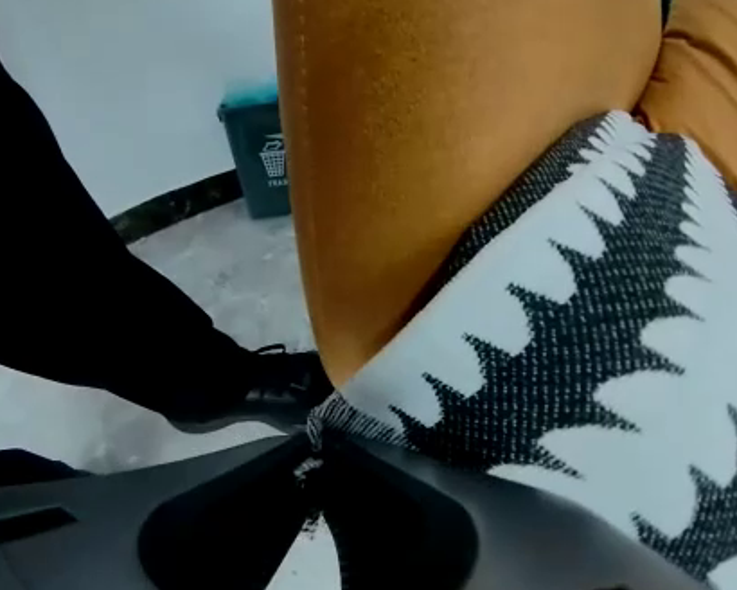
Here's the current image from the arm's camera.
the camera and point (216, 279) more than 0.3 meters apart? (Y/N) Y
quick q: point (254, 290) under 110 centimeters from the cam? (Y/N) Y
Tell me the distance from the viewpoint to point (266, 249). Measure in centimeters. 50.9 centimeters
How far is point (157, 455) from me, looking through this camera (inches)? 12.1 inches
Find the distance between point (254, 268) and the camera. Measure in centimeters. 48.2 centimeters
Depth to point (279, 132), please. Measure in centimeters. 43.6 centimeters
